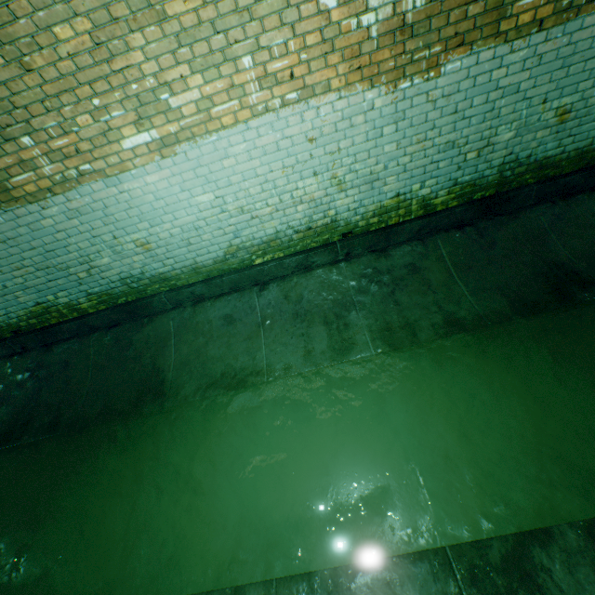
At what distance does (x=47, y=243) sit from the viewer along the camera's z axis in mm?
3535

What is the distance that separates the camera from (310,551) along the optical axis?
7.63ft

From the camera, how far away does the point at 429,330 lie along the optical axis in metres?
3.31

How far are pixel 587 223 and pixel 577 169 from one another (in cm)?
70

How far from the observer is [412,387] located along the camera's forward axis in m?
3.04

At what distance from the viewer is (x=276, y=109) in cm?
288

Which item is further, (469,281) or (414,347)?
(469,281)

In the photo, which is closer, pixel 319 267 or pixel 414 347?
pixel 414 347

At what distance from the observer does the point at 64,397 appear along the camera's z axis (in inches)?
158

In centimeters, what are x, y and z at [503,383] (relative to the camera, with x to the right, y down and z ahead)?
(196, 82, 283)

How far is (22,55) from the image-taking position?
235cm

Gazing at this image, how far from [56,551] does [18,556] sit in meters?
0.43

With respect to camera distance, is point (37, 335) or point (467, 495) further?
point (37, 335)

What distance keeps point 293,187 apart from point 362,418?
103 inches

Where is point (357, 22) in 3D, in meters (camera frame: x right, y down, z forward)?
(0.51, -2.32, 2.51)

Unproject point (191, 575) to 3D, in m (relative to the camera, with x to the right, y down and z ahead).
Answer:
(-0.86, 2.26, 2.42)

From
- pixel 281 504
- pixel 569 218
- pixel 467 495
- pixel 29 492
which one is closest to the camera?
pixel 467 495

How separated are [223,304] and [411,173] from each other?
9.48 ft

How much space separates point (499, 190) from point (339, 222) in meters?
2.06

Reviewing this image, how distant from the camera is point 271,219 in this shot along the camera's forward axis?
367 centimetres

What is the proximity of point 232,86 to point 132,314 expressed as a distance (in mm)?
3226

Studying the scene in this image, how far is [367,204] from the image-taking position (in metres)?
3.68

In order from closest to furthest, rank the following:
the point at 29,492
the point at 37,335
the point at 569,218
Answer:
1. the point at 29,492
2. the point at 569,218
3. the point at 37,335
